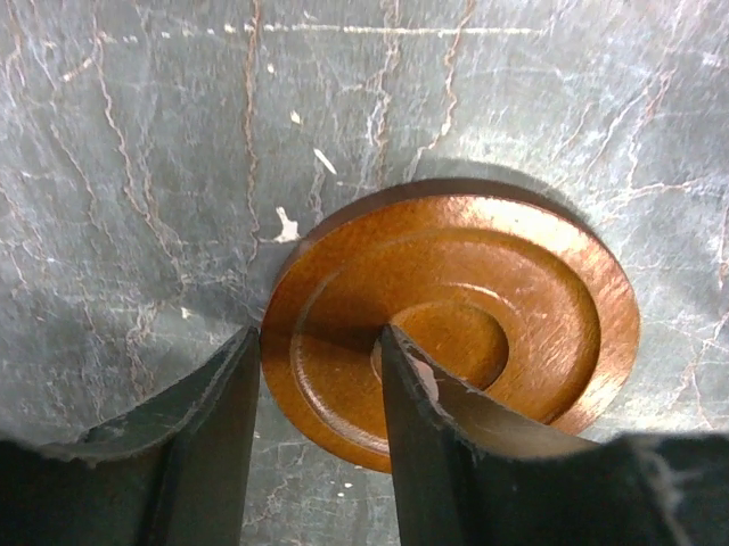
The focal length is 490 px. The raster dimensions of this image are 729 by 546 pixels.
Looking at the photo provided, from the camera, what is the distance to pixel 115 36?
110 millimetres

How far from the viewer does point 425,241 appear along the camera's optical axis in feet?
0.442

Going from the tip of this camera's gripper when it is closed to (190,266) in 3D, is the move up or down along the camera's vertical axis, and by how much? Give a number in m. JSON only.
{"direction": "up", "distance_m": 0.021}

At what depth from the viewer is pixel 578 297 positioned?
14.4 cm

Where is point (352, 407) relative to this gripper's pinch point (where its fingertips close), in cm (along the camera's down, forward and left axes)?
(2.6, 1.7, -1.0)

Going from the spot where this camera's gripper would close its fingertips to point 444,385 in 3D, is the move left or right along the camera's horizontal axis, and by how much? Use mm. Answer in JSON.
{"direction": "right", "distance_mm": 29}

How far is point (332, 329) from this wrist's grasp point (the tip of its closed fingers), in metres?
0.004

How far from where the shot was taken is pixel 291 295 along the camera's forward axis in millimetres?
142

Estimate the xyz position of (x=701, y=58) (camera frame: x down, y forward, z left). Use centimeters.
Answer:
(-4.7, 11.4, -7.4)

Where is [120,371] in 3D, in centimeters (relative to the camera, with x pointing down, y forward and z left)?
(3.5, 16.8, 8.7)

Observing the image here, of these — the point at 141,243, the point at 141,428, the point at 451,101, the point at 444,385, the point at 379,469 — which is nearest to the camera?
the point at 141,428

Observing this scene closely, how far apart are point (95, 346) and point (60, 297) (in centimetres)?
2.1

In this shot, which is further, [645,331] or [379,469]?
[379,469]

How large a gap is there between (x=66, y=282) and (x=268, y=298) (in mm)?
64

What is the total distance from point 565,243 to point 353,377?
74mm

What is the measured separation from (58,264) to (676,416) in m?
0.209

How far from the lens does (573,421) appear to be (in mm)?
166

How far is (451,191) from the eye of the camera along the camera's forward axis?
127 mm

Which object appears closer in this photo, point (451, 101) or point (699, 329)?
point (451, 101)

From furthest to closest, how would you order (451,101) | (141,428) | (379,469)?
(379,469) → (451,101) → (141,428)

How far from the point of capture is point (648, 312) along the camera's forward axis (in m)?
0.152

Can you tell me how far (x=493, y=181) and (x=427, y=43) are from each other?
1.50 inches

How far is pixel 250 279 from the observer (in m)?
0.146

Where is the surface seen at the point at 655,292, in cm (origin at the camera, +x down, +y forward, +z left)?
(0.6, 14.8, -8.3)

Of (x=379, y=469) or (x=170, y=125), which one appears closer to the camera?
(x=170, y=125)

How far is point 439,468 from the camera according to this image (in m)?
0.070

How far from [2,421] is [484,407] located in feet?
0.637
